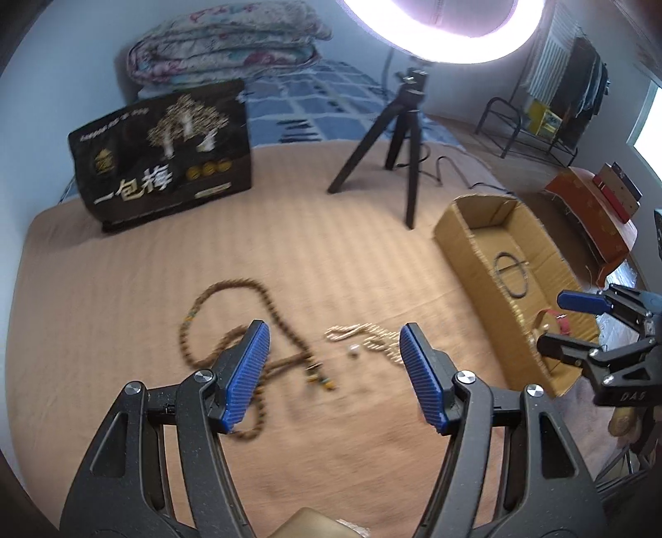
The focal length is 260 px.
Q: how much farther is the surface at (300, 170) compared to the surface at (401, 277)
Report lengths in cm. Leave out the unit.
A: 9.1
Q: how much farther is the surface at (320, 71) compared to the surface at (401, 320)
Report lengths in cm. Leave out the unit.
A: 62.9
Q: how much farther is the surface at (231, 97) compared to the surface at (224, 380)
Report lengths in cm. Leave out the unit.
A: 15.9
